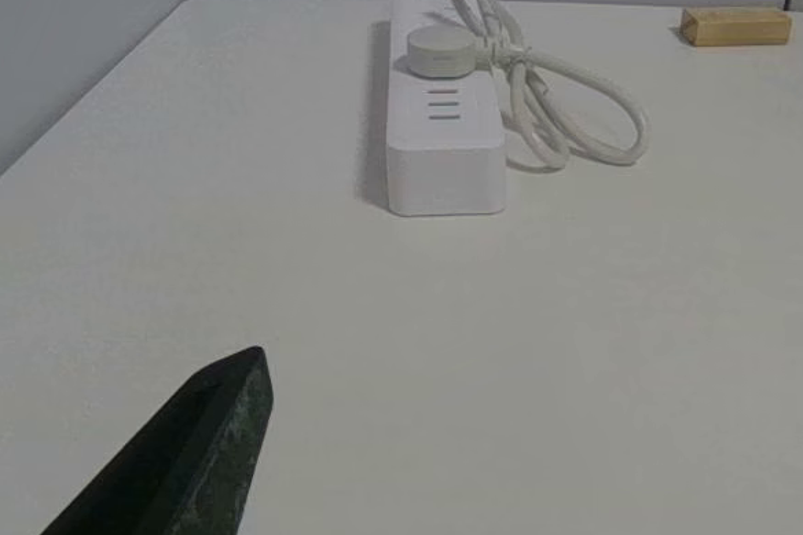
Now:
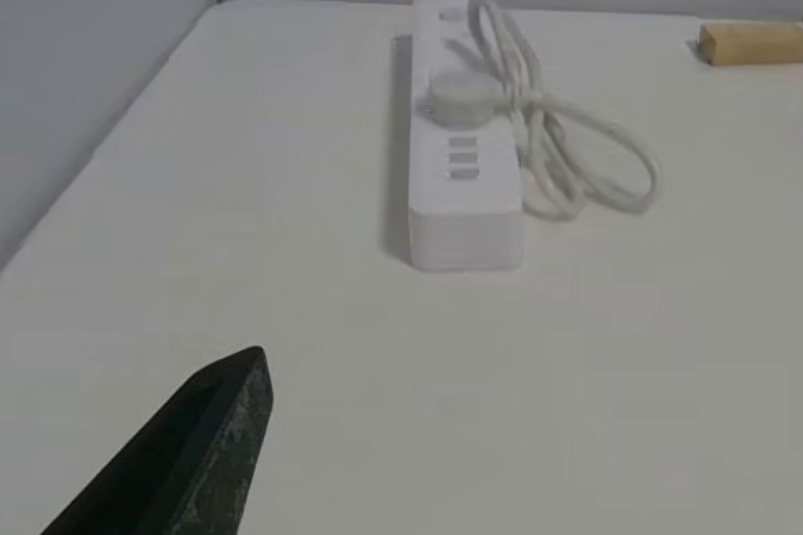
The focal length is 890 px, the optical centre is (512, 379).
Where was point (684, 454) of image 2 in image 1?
[681, 379]
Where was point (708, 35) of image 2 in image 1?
[690, 18]
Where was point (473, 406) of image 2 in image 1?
[455, 337]
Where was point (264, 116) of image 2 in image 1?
[240, 87]
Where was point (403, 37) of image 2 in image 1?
[382, 23]
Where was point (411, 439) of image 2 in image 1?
[388, 368]
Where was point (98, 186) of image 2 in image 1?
[64, 147]
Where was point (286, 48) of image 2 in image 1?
[264, 33]
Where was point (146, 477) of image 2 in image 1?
on the gripper
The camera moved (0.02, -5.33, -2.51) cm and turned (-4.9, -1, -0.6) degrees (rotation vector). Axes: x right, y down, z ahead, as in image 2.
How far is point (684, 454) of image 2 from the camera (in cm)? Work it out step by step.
In image 1: (681, 379)
Lens distortion: small
Corrected for the turn = (681, 379) rotated by (4.9, 1, 0.6) degrees = (698, 304)
Shift in y = 304 − 454 = -150 px
Pixels from centre = 304 − 379 = -75 px
Depth = (focal length × move down − pixels from centre × move ahead) ÷ shift = (890 × (-5.33) − (-75) × (-2.51)) ÷ (-150) = (-4743.7 − 188.25) ÷ (-150) = -4931.95 ÷ (-150) = 32.9 cm
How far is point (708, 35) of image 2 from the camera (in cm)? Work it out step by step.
In image 1: (690, 18)
Lens distortion: small
Corrected for the turn = (690, 18) rotated by (4.9, 1, 0.6) degrees = (718, -74)
Shift in y = -74 − 35 = -109 px
Pixels from centre = -74 − 379 = -453 px
Depth = (focal length × move down − pixels from centre × move ahead) ÷ shift = (890 × (-5.33) − (-453) × (-2.51)) ÷ (-109) = (-4743.7 − 1137.03) ÷ (-109) = -5880.73 ÷ (-109) = 54.0 cm
